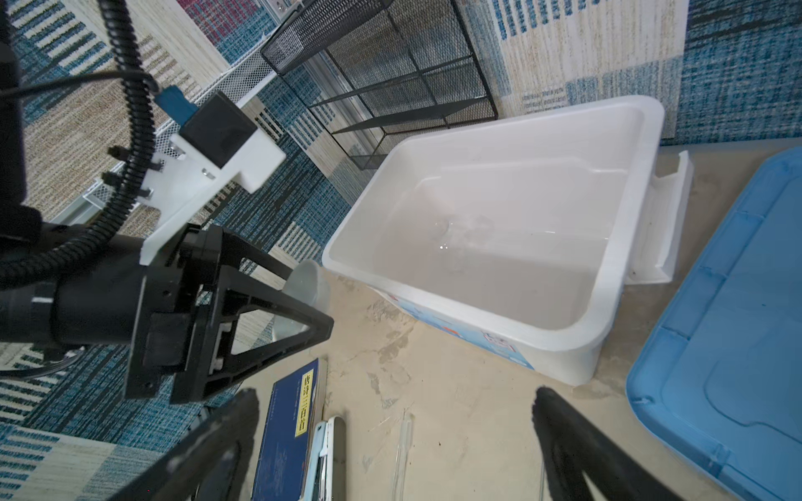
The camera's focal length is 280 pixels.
Question: If every pixel's x is replaced by image width minus x, does the blue lid seen at [714, 381] then sit to the left or right of the yellow label seen at [302, 423]?
Answer: left

Question: Suppose an object were set at the exact midpoint of the yellow label seen at [302, 423] and the blue lid seen at [714, 381]. Would it show up left of the yellow label seen at [302, 423] in the image?
Answer: no

Question: Were the photo reflected across its horizontal midline, where would the white tub seen at [533, 188] end up, left or right?
Answer: right

Question: If this photo were rotated 90 degrees counterclockwise, would the white tub seen at [533, 188] end up nearer the bottom or top?
Answer: top

